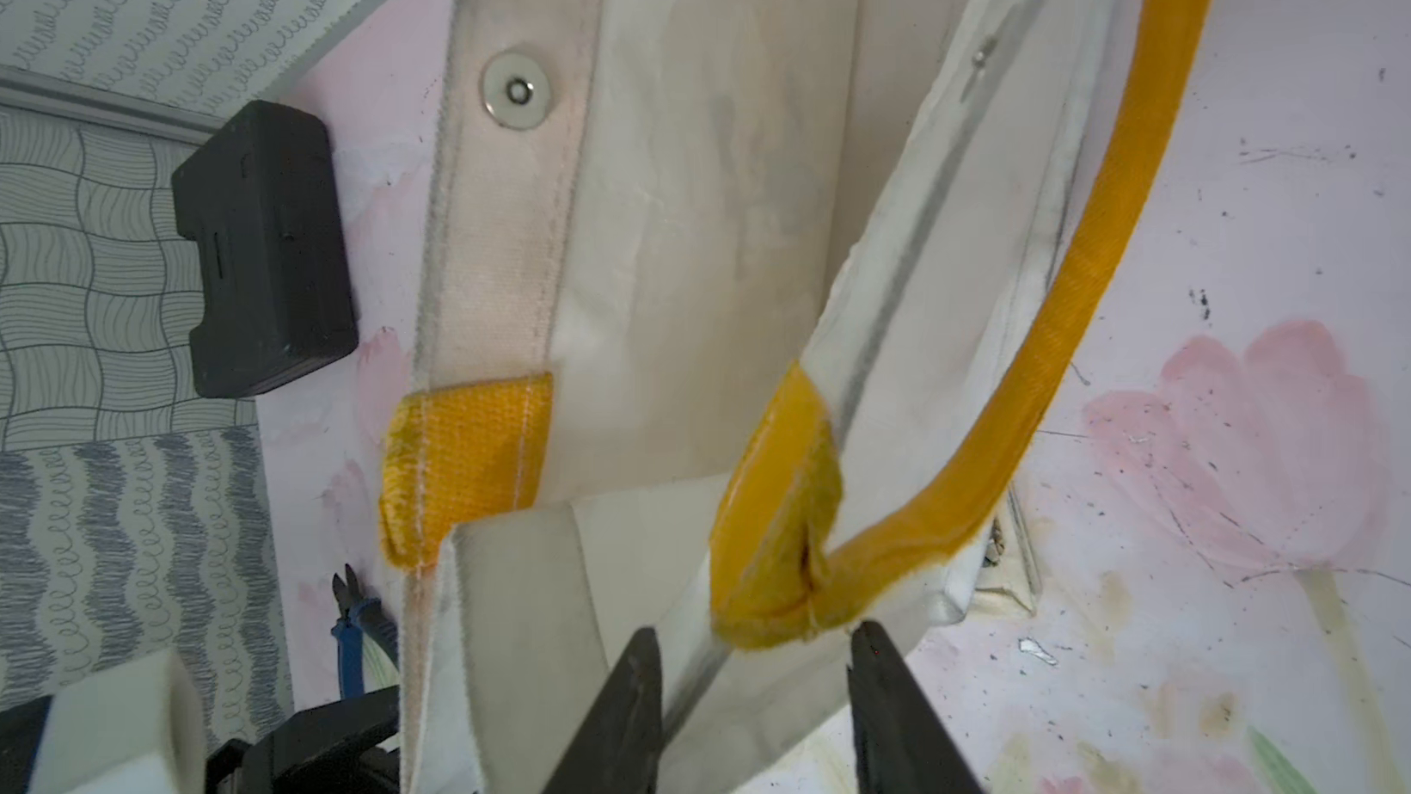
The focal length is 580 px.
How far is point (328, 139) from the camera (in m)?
0.574
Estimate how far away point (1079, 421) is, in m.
0.285
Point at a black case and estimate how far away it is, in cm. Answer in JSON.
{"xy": [256, 205], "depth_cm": 52.1}
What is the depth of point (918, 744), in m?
0.069
